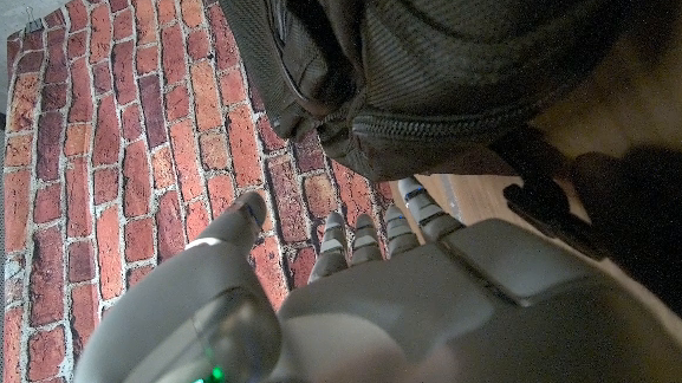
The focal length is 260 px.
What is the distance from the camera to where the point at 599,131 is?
11.8 cm

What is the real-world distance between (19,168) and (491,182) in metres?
0.96

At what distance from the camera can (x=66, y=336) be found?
48.9 centimetres

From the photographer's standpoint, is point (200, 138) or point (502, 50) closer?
point (502, 50)

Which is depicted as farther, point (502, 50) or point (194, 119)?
point (194, 119)

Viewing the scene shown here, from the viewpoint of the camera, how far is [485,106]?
0.08 metres

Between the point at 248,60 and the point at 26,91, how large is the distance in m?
0.83

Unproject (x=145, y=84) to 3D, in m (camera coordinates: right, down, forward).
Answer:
(-0.494, -0.248, 0.638)

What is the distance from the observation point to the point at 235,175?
1.826 ft

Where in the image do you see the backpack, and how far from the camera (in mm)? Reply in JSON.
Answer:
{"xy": [423, 63], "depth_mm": 73}

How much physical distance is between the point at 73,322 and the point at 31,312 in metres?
0.09

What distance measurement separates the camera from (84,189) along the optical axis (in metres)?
0.57

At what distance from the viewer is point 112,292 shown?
0.51 meters

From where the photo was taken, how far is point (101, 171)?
0.58m

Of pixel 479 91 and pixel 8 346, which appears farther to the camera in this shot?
pixel 8 346

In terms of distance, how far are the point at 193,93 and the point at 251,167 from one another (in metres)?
0.24

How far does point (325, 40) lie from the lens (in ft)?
0.42

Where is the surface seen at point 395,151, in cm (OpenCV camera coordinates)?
(2.3, -1.5, 11.4)
